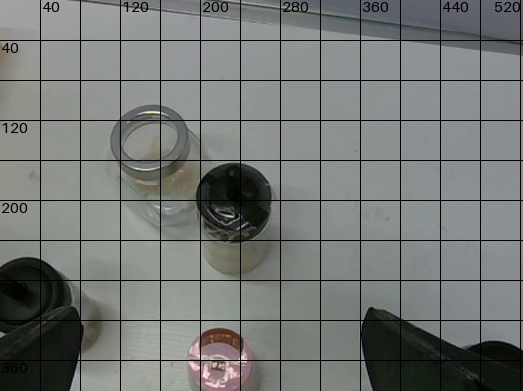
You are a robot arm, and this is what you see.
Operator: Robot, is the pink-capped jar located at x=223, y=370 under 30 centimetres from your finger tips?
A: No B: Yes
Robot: B: Yes
